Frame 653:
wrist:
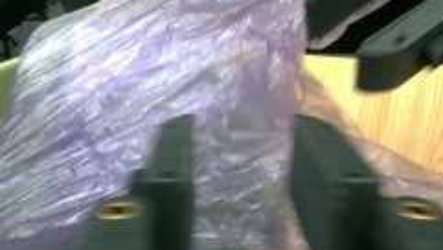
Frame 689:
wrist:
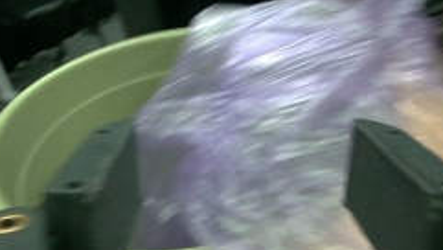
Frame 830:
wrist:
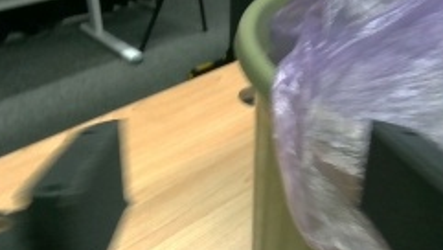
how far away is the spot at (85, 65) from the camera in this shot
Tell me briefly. 1.844 meters.
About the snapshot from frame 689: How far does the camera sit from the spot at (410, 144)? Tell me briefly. The depth is 0.090 meters.
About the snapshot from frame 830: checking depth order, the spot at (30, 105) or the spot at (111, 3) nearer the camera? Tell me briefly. The spot at (30, 105) is in front.
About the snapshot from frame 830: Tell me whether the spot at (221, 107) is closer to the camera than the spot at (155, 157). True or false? false
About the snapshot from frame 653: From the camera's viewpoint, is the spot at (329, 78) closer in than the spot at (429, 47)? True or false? false
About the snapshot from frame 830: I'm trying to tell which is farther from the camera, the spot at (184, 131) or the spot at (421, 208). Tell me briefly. The farther one is the spot at (184, 131).
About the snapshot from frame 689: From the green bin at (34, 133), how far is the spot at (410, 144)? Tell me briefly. ~0.230 meters
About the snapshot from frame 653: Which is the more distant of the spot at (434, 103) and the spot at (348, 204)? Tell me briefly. The spot at (434, 103).
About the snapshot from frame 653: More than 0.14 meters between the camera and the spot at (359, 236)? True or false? false
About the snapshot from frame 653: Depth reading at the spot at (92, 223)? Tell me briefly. Roughly 0.071 meters.
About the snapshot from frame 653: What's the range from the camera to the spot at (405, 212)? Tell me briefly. I'd estimate 0.072 meters.
